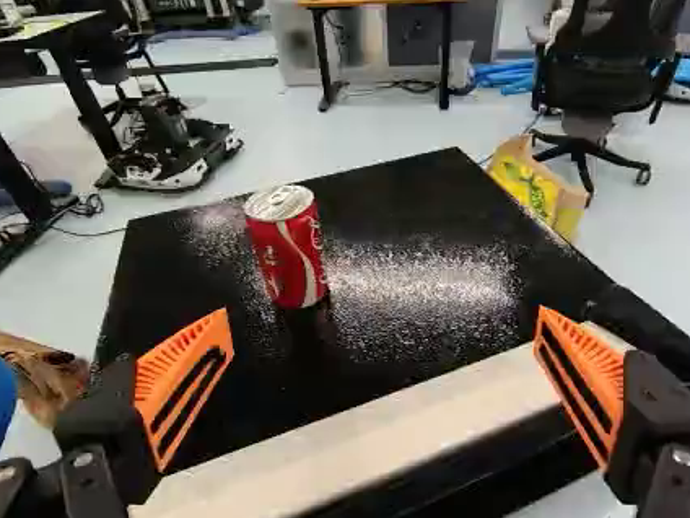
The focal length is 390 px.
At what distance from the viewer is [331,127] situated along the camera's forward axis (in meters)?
2.602

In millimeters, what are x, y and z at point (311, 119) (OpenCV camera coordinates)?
(-229, -983, 2735)

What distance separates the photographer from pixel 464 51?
9.145 ft

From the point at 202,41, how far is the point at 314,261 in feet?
17.718

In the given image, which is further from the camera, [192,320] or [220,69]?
[220,69]

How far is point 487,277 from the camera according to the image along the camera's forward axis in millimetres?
375

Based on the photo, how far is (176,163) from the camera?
6.889ft

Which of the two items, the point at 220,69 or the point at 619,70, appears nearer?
the point at 619,70

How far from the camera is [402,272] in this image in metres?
0.393

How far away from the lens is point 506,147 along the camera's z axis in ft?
5.271

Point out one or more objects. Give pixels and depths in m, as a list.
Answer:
- low wheeled machine (168, 155): 2.124 m
- long desk (21, 33): 1.700 m

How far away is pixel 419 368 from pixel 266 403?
0.395 feet

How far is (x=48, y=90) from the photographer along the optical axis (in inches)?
151.49

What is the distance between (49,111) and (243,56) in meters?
1.821

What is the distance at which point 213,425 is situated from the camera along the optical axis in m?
0.299

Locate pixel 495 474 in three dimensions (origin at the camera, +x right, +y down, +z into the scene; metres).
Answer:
(0.100, 0.143, 0.258)

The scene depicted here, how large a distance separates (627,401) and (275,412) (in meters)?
0.242

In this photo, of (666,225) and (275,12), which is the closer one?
(666,225)
